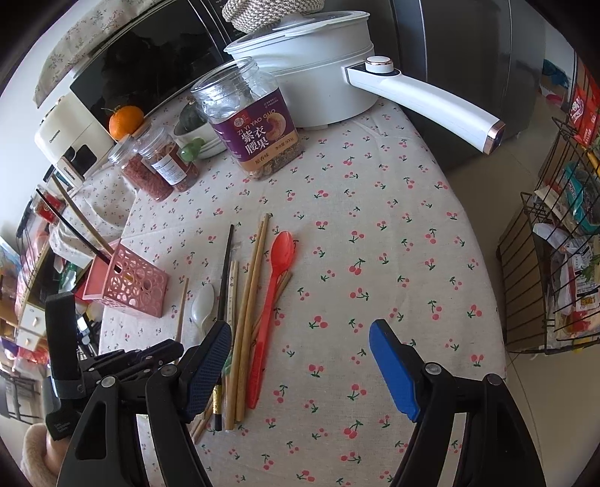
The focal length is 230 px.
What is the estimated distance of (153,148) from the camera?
0.273 meters

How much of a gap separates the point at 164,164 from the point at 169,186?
0.251 feet

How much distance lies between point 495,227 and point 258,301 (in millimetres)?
642

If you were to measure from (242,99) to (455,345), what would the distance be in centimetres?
33.2

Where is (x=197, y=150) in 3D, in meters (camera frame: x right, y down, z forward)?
(-0.169, -0.183, 0.314)

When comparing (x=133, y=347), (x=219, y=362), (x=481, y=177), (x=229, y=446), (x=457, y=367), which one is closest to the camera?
(x=219, y=362)

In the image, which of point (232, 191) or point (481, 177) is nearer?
point (232, 191)

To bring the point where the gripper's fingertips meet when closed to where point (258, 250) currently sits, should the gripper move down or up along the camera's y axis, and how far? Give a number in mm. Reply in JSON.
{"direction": "up", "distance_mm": 51}

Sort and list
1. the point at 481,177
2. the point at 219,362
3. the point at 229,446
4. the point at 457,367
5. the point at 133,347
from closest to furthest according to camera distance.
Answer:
the point at 219,362
the point at 457,367
the point at 229,446
the point at 133,347
the point at 481,177

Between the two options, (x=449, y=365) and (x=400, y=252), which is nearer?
(x=449, y=365)

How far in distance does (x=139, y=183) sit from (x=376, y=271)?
16.20 inches

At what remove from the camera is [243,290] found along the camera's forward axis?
24.0 cm

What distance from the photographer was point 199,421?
0.193 m

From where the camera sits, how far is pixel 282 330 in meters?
0.218

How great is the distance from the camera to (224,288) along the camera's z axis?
25.4cm

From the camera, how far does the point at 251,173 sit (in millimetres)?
299

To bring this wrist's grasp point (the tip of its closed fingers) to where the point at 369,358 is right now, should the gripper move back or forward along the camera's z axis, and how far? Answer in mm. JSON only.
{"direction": "forward", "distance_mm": 54}

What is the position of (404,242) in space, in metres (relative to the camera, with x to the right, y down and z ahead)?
(0.105, -0.022, 0.218)

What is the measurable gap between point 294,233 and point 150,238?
0.272 meters

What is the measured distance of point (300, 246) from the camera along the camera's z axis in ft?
0.827

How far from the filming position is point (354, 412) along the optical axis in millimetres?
165

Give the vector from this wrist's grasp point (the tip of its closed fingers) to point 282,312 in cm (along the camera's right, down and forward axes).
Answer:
(-2.1, 1.2, 9.7)

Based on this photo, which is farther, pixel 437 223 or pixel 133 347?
pixel 133 347

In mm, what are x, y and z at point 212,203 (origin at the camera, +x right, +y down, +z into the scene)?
(-135, -91, 325)

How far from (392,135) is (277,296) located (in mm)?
276

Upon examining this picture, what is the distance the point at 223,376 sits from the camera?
0.208m

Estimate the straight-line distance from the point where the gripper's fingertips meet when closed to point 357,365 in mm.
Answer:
89
